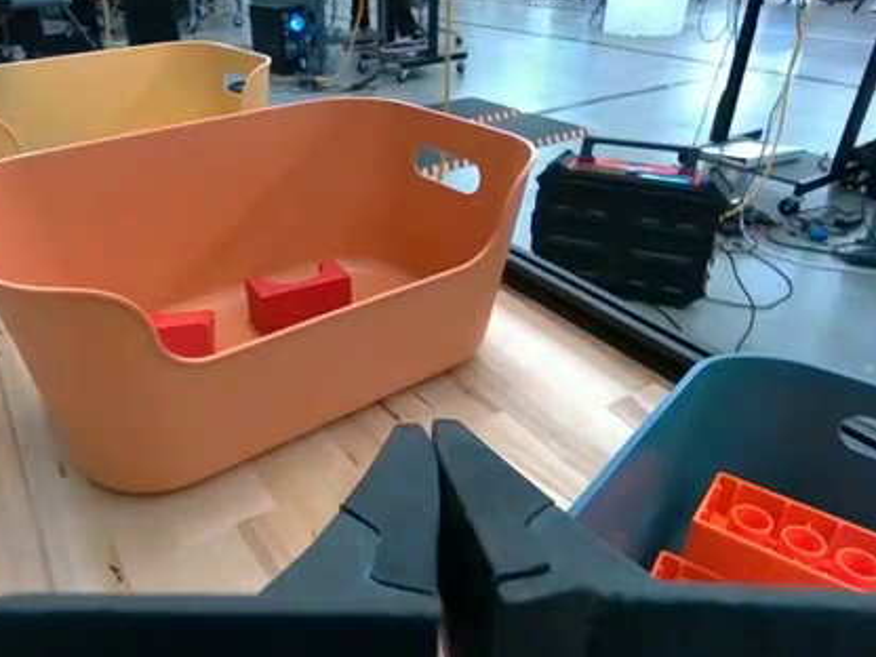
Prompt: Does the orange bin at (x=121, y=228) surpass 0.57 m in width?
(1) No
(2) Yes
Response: (1) No

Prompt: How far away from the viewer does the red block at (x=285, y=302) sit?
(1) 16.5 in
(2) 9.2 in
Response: (1) 16.5 in

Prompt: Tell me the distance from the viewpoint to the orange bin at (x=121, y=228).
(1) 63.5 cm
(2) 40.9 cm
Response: (2) 40.9 cm

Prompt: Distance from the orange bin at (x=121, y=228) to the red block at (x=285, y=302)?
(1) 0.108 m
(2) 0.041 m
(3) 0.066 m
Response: (1) 0.108 m

